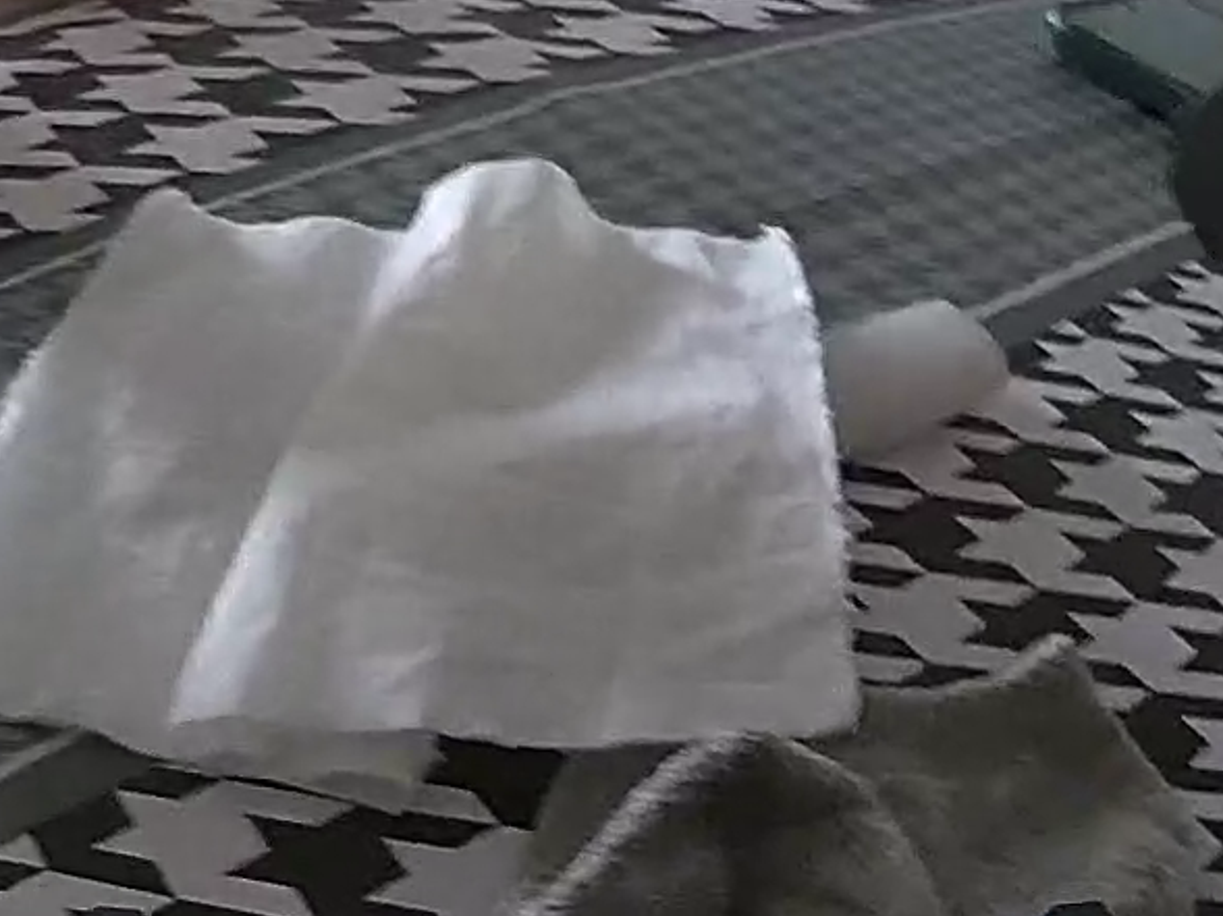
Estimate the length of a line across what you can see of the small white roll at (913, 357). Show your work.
Physical size ≈ 2.1 cm
Edge pixels: (904, 309), (929, 433)
Apparent size = sqrt((929 - 904)^2 + (433 - 309)^2) = 126 px
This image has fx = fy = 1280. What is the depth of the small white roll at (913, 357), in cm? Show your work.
Depth = focal length * physical size / apparent size = 1280 * 2.1 / 126 = 21.3 cm
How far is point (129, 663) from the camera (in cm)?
15.5
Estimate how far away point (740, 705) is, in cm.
14.3
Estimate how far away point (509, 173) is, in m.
0.209
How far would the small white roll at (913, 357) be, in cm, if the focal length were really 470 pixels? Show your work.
Depth = focal length * physical size / apparent size = 470 * 2.1 / 126 = 7.8 cm
